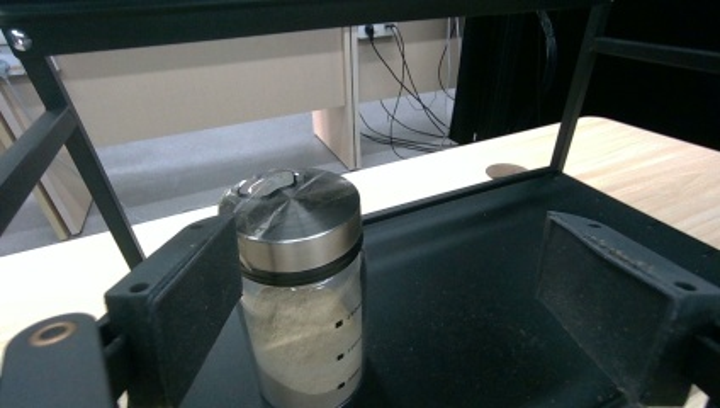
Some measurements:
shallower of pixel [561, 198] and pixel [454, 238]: Pixel [454, 238]
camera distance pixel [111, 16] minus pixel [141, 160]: -1.808 metres
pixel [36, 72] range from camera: 0.176 metres
